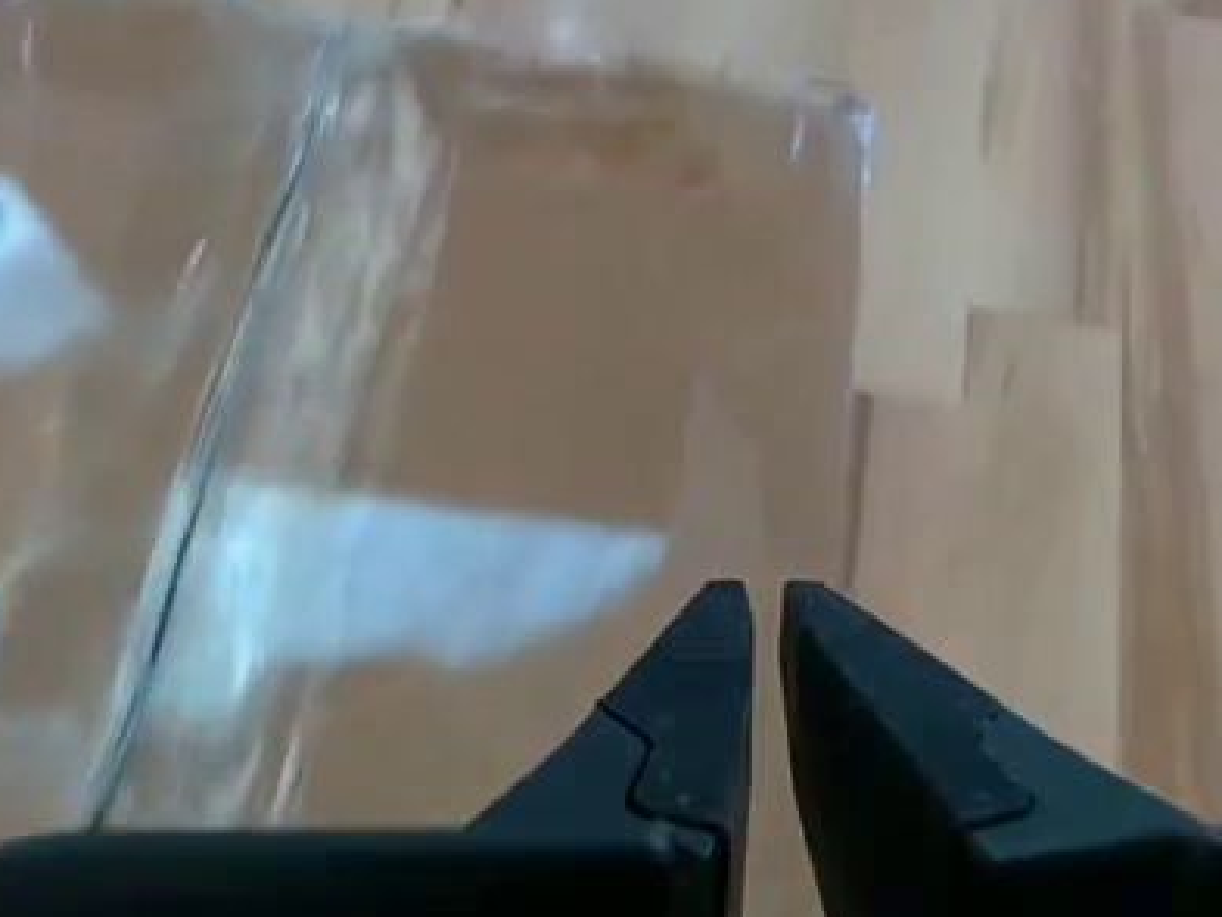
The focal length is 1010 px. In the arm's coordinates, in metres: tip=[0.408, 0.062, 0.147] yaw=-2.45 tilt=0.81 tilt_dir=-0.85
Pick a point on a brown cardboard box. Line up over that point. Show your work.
Brown cardboard box: at (262, 343)
Going straight down, the gripper lands at: (747, 812)
Error right in the picture ≈ -0.132 m
Error up in the picture ≈ 0.123 m
Picture right, in the arm's axes = (cos(yaw), sin(yaw)) = (cos(-2.45), sin(-2.45)) = (-0.770, -0.638)
Picture up, in the arm's axes = (-sin(yaw), cos(yaw)) = (0.638, -0.770)
Move = error right × picture right + error up × picture up = -0.132 × (-0.770, -0.638) + 0.123 × (0.638, -0.770) = (0.180, -0.010) m
Target = tip + move = (0.408, 0.062) + (0.180, -0.010) = (0.588, 0.052) m
Length of the move = √(0.180² + (-0.010)²) = 0.180 m
Already lined up (within 0.02 m)? 0.180 ≥ 0.02, so no
